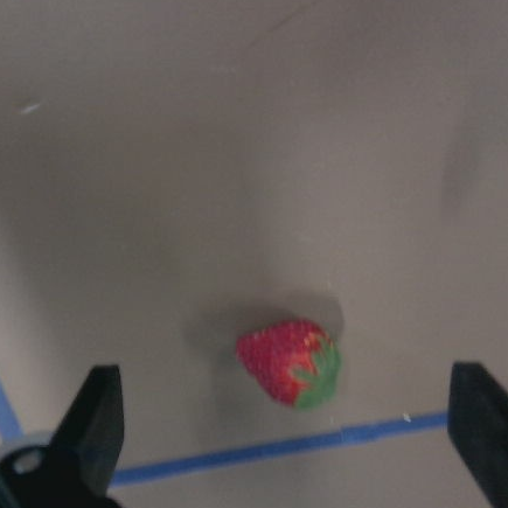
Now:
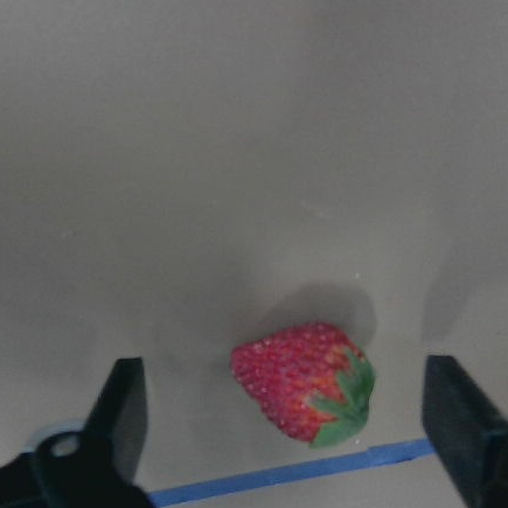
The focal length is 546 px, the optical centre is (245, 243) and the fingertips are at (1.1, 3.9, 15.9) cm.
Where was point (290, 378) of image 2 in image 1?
[279, 357]
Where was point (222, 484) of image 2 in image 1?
[227, 455]
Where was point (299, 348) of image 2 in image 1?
[285, 336]
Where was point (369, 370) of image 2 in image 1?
[336, 352]
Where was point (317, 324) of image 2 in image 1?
[298, 318]
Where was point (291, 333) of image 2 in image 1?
[280, 325]
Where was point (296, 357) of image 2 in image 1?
[283, 342]
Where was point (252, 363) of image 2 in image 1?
[252, 347]
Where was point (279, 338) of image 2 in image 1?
[271, 329]
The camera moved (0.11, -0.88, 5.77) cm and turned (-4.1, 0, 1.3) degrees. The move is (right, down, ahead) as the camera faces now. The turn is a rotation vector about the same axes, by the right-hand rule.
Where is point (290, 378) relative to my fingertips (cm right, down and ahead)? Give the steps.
Match in image 1: (279, 357)
Lens distortion: small
With the camera's turn undone = (279, 357) rotated by (4.1, 0, -1.3) degrees = (281, 316)
Shift in y = 316 − 378 = -62 px
Pixels from centre = 316 − 243 = 73 px
Depth = (focal length × move down − pixels from centre × move ahead) ÷ shift = (546 × (-0.88) − 73 × 5.77) ÷ (-62) = (-480.48 − 421.21) ÷ (-62) = -901.69 ÷ (-62) = 14.5 cm
Right of the camera = (x − centre x) × depth ÷ focal length = (290 − 245) × 14.5 ÷ 546 = 1.2 cm
Down from the camera = (y − centre y) × depth ÷ focal length = (378 − 243) × 14.5 ÷ 546 = 3.6 cm
Offset = (right, down, depth) − fingertips = (1.2, 3.6, 14.5) − (1.1, 3.9, 15.9) = (0.1, -0.3, -1.4) cm
If I closed now, would that point be between the fingertips? yes
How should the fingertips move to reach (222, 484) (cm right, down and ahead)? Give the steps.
Match in image 1: (227, 455)
Lens distortion: small
With the camera's turn undone = (227, 455) rotated by (4.1, 0, -1.3) degrees = (232, 412)
Shift in y = 412 − 484 = -72 px
Pixels from centre = 412 − 243 = 169 px
Depth = (focal length × move down − pixels from centre × move ahead) ÷ shift = (546 × (-0.88) − 169 × 5.77) ÷ (-72) = (-480.48 − 975.13) ÷ (-72) = -1455.61 ÷ (-72) = 20.2 cm
Right of the camera = (x − centre x) × depth ÷ focal length = (222 − 245) × 20.2 ÷ 546 = -0.9 cm
Down from the camera = (y − centre y) × depth ÷ focal length = (484 − 243) × 20.2 ÷ 546 = 8.9 cm
Offset = (right, down, depth) − fingertips = (-0.9, 8.9, 20.2) − (1.1, 3.9, 15.9) = (-2.0, 5.0, 4.3) cm
If I closed now, would that point be between the fingertips? no
